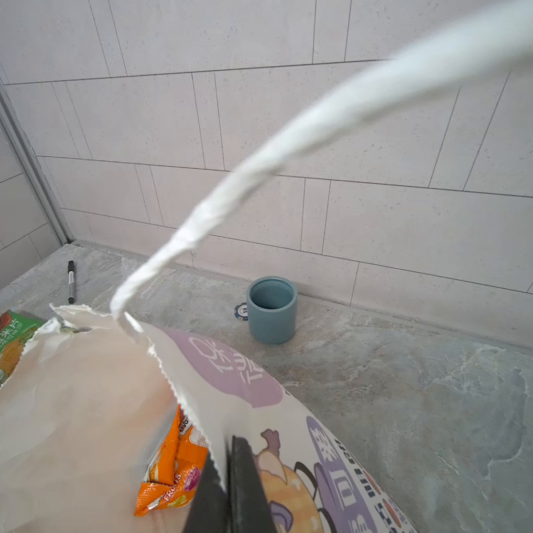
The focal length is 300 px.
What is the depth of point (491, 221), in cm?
37.7
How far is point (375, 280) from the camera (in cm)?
49.5
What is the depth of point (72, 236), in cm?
82.0
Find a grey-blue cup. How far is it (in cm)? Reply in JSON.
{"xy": [272, 293], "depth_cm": 47.9}
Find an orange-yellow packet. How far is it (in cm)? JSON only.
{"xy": [168, 487], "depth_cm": 24.2}
